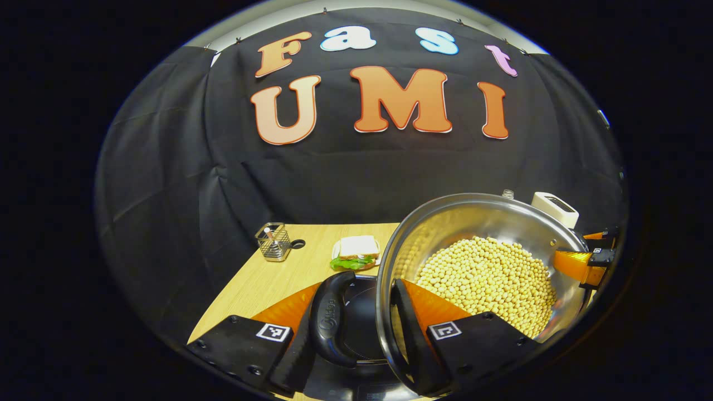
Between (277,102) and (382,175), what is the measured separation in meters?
0.541

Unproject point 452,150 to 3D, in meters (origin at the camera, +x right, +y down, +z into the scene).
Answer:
(0.362, -0.224, 0.574)

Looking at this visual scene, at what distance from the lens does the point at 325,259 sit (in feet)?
1.629

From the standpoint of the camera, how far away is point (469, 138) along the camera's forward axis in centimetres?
53.5

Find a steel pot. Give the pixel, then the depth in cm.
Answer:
(445, 223), 19.7 cm

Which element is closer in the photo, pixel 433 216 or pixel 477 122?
pixel 433 216

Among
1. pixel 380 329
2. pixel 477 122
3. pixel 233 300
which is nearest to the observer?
pixel 380 329

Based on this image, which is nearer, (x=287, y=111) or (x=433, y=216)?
(x=433, y=216)

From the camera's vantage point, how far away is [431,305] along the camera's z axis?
89 millimetres

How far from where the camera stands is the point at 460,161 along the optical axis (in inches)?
22.96

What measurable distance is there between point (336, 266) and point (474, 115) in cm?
76.0

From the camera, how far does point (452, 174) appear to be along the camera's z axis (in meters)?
0.611

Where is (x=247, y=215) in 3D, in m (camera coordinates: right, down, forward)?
(-0.526, 0.070, 0.749)

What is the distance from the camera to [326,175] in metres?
0.695

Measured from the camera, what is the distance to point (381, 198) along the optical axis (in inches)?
28.03

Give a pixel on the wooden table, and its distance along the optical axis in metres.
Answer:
(267, 278), 0.408 metres

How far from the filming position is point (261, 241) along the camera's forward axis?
46.3 centimetres

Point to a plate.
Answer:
[336, 251]

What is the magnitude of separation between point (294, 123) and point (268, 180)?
0.305m

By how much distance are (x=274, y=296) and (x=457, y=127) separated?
2.749 feet

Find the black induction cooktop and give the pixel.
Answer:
(362, 312)

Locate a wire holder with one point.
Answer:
(274,243)
